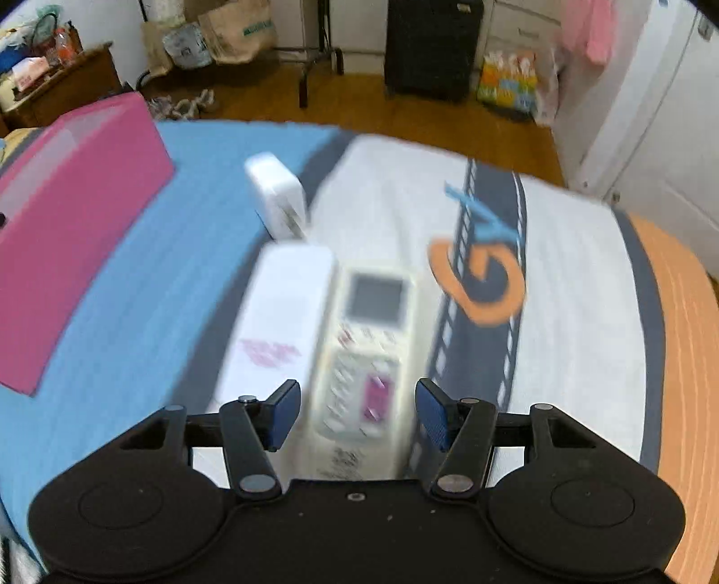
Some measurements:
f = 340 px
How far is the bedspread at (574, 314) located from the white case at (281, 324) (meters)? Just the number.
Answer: 0.227
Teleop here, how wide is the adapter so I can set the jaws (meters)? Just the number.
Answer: 0.033
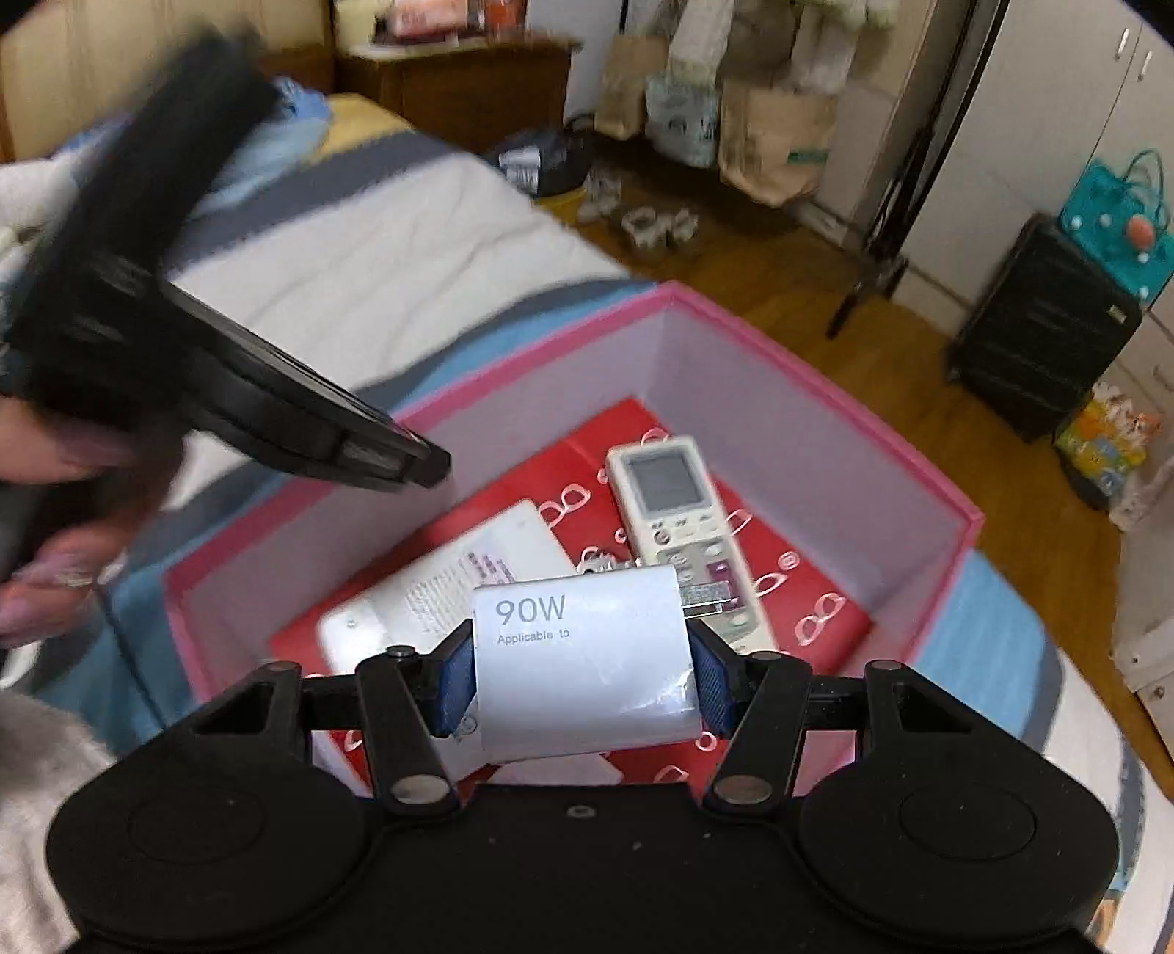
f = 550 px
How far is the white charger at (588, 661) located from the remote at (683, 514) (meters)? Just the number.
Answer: 0.170
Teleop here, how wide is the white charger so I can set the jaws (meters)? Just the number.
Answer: 0.047
